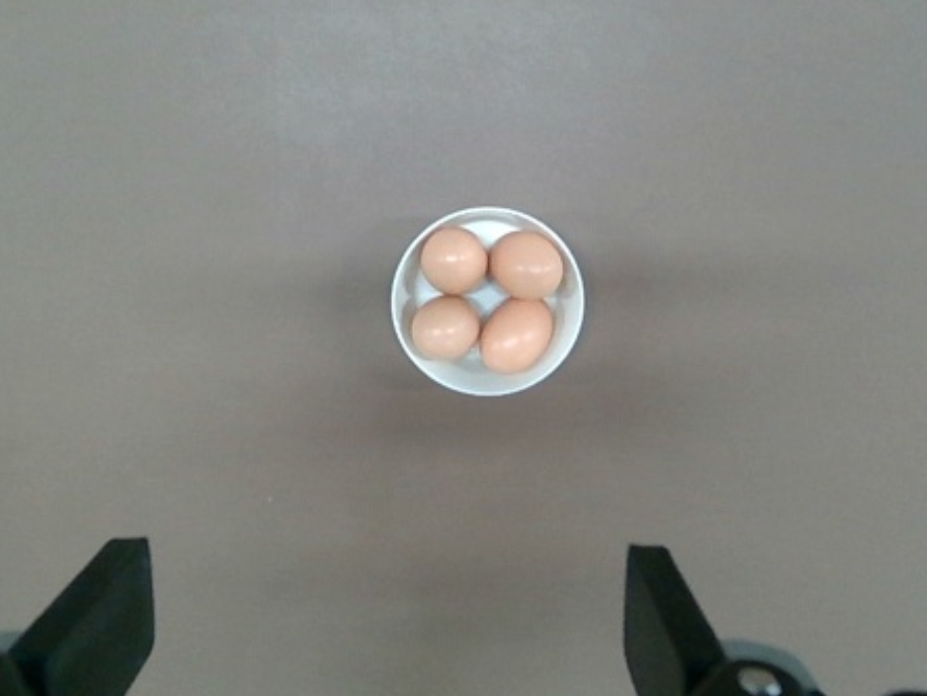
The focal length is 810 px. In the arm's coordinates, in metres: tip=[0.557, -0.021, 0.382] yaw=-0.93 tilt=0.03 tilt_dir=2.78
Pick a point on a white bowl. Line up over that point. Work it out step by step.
White bowl: pixel (488, 221)
Spot straight below the gripper: (439, 292)
Gap right in the image ≈ 0.032 m
Gap up in the image ≈ 0.041 m
Image right, in the arm's axes = (cos(yaw), sin(yaw)) = (cos(-0.93), sin(-0.93)) = (0.598, -0.802)
Image up, in the arm's axes = (-sin(yaw), cos(yaw)) = (0.802, 0.598)
Move = gap right * image right + gap up * image up = 0.032 * (0.598, -0.802) + 0.041 * (0.802, 0.598) = (0.052, -0.001) m
New position = tip + move = (0.557, -0.021) + (0.052, -0.001) = (0.609, -0.022) m
Distance to move = sqrt(0.052^2 + (-0.001)^2) = 0.052 m
Lined up before the move (within 0.02 m)? 0.052 >= 0.02, so no
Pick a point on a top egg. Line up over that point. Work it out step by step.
Top egg: pixel (455, 259)
Spot straight below the gripper: (439, 292)
Gap right in the image ≈ 0.011 m
Gap up in the image ≈ 0.021 m
Image right, in the arm's axes = (cos(yaw), sin(yaw)) = (cos(-0.93), sin(-0.93)) = (0.598, -0.802)
Image up, in the arm's axes = (-sin(yaw), cos(yaw)) = (0.802, 0.598)
Move = gap right * image right + gap up * image up = 0.011 * (0.598, -0.802) + 0.021 * (0.802, 0.598) = (0.023, 0.004) m
New position = tip + move = (0.557, -0.021) + (0.023, 0.004) = (0.580, -0.017) m
Distance to move = sqrt(0.023^2 + 0.004^2) = 0.023 m
Lined up before the move (within 0.02 m)? 0.023 >= 0.02, so no
